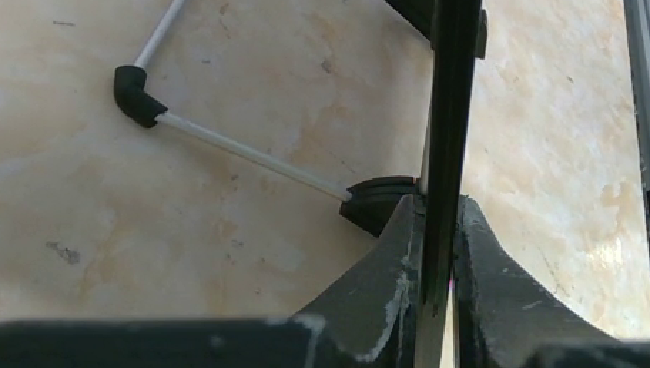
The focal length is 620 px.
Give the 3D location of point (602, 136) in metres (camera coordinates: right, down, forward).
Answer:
(0.216, -0.036, 0.452)

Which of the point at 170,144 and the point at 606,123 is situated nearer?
the point at 170,144

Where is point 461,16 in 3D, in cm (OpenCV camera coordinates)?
(1.9, -2.3, 8.3)

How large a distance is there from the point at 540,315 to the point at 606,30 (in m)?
0.574

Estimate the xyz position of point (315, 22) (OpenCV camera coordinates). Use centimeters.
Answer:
(-0.4, -8.6, 32.8)

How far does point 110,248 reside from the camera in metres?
0.219

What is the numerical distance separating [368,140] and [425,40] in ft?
0.339

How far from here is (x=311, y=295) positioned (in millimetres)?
250

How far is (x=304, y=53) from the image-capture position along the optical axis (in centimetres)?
31.2

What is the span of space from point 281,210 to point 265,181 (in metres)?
0.014

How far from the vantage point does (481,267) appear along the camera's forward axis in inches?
3.82

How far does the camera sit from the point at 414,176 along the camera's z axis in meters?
0.314

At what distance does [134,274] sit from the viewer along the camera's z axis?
21.9cm

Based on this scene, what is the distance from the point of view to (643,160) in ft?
1.571

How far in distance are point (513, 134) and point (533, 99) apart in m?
0.053

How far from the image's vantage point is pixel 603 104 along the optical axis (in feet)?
1.578

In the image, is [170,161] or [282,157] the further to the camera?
[282,157]

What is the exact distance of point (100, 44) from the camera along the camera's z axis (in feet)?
0.827

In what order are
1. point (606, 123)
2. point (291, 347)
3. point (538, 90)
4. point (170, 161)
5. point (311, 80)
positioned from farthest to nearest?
point (606, 123), point (538, 90), point (311, 80), point (170, 161), point (291, 347)

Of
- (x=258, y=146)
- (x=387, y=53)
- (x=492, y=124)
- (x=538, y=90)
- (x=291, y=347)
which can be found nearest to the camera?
(x=291, y=347)

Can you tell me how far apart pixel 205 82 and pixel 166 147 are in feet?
0.128

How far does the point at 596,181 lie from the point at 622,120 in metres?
0.108

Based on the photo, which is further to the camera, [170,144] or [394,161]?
[394,161]
